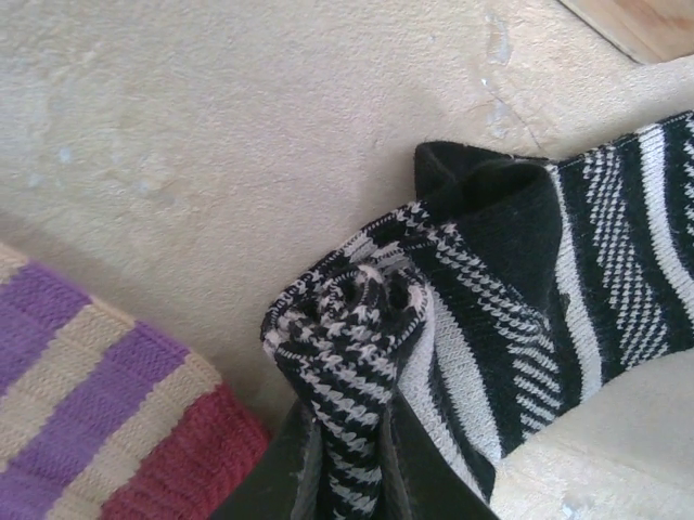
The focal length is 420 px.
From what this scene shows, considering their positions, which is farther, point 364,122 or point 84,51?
point 364,122

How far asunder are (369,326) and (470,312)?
44 millimetres

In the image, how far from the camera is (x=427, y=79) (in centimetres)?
11.8

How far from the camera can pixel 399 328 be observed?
78 millimetres

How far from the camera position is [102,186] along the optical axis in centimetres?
9.2

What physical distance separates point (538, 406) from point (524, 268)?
0.051 meters

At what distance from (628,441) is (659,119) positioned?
0.390 feet

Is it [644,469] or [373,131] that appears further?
[644,469]

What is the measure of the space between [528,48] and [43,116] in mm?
131

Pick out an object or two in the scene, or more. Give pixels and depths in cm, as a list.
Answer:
- beige sock (98, 401): 8.3 cm
- black striped sock (510, 293): 10.7 cm

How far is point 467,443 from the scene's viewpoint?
0.395 feet

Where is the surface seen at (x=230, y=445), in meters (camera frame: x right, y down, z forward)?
(-0.025, 0.042, 0.093)

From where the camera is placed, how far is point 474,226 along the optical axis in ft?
0.331

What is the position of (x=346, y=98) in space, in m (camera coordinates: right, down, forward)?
(0.001, -0.041, 0.110)

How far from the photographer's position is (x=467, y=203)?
4.28 inches

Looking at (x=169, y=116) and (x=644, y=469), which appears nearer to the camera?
(x=169, y=116)

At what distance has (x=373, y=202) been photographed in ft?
0.377

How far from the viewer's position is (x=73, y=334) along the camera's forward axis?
0.266ft
